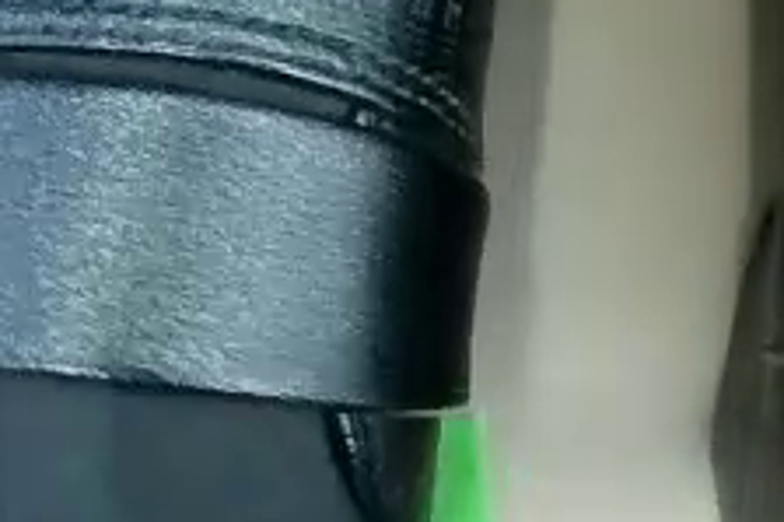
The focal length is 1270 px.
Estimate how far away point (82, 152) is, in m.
0.093
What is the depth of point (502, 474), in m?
0.222
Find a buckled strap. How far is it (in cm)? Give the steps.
Pixel: (99, 232)
Edge pixels: (100, 377), (124, 84)
Size in the image = sqrt((124 - 100)**2 + (377 - 84)**2) = 294 px
Actual size ~ 2.2 cm
Distance from the camera = focal length * actual size / size in the image = 1270 * 2.2 / 294 = 9.5 cm
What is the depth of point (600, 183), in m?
0.191
